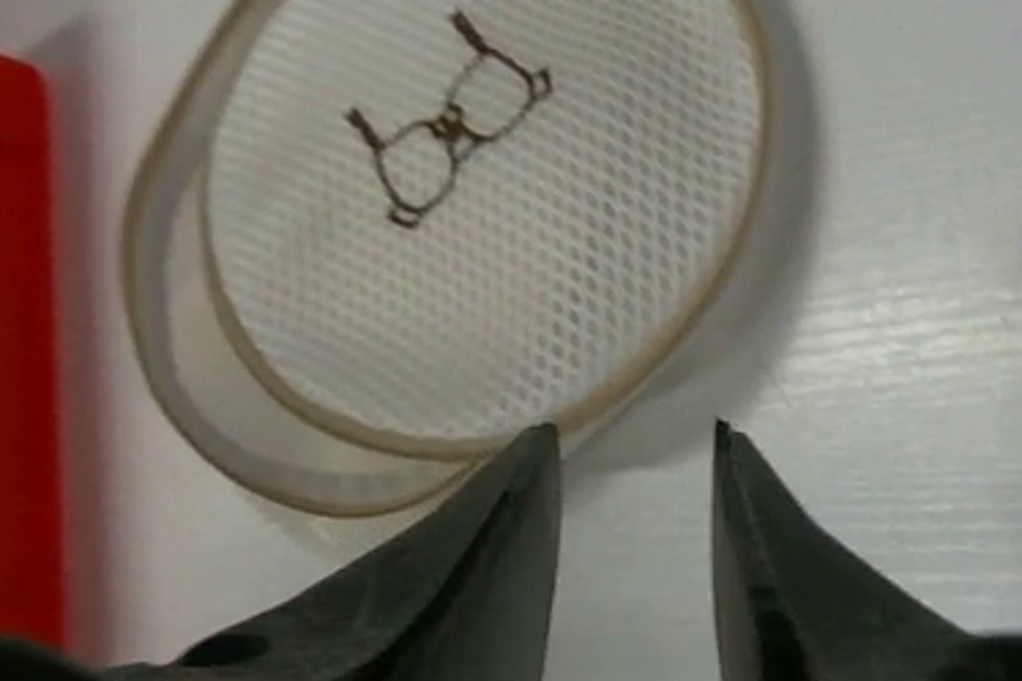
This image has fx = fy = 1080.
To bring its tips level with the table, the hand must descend 10cm.
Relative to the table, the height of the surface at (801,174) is 0cm.
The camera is 23cm above the table.
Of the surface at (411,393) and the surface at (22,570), the surface at (411,393) is higher.
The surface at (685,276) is 2cm above the table.
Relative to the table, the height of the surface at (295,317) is 5cm.
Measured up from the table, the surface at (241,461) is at 6cm.
